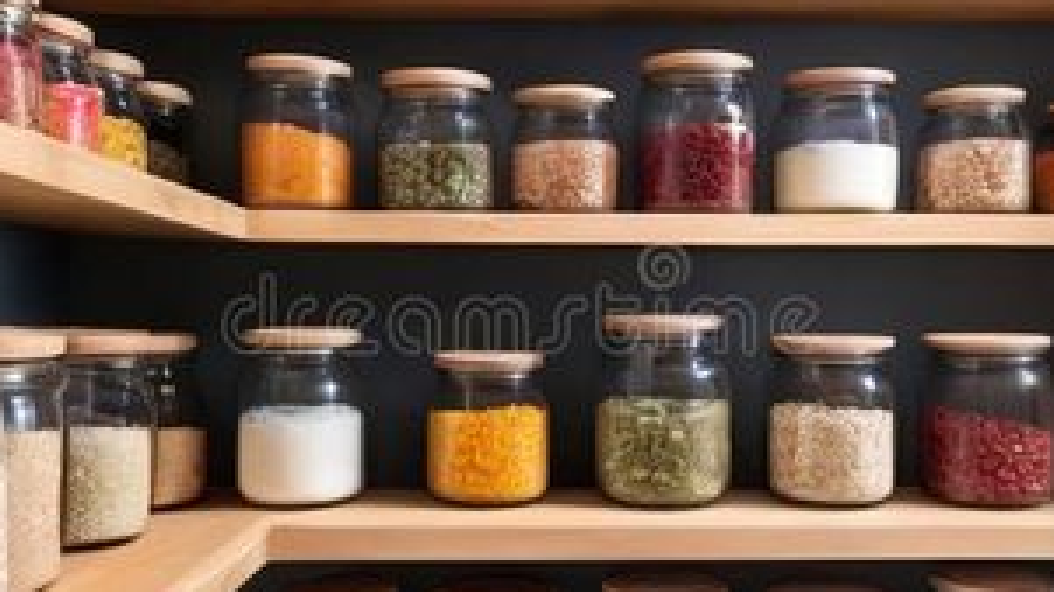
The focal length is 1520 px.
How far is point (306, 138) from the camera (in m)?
1.101
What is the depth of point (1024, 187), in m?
1.098
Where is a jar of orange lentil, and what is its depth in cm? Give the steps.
Location: (488, 429)
Edges: (488, 355), (488, 506)
Size in pixels = 506 - 355 = 151 px
Real size ≈ 10.8 cm
Distance = focal length * real size / size in pixels = 1520 * 10.8 / 151 = 108.7 cm
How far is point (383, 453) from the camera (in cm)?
119.7
